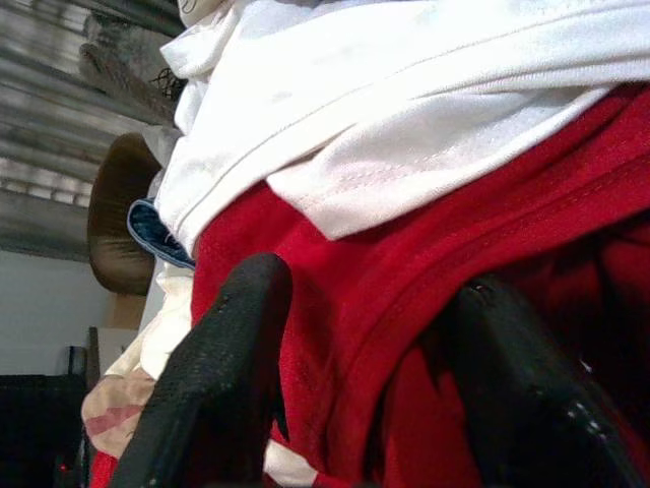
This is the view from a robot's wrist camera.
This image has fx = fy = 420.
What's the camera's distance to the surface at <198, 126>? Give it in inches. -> 7in.
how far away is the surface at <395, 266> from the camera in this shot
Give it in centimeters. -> 9cm.
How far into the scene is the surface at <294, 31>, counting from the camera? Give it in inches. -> The surface at <294, 31> sits about 5in away.
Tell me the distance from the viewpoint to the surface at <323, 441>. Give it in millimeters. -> About 102mm from the camera.
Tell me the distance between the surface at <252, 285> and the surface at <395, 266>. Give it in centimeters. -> The distance is about 3cm.
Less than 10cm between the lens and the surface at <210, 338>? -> yes
